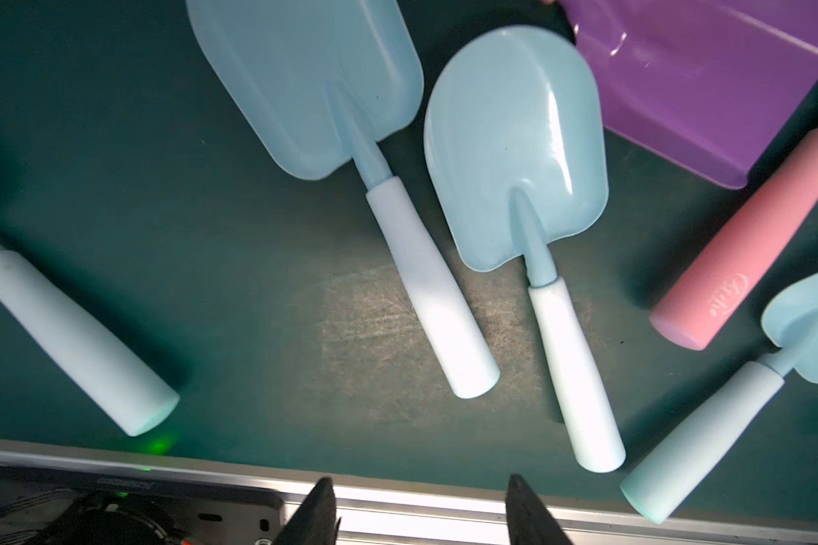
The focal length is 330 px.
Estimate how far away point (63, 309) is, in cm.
16.6
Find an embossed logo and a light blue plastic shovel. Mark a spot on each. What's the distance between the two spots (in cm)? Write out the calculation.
Embossed logo: pixel (725, 297), depth ≈ 15.1 cm
Light blue plastic shovel: pixel (514, 145), depth ≈ 14.1 cm
Gap across the image ≈ 11.7 cm
Depth gap = 15.1 − 14.1 = 1.0 cm
Straight-line distance = √(gap across the image² + depth gap²) = √(11.7² + 1.0²) = 11.7 cm
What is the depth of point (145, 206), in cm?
16.1
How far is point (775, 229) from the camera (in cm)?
14.8
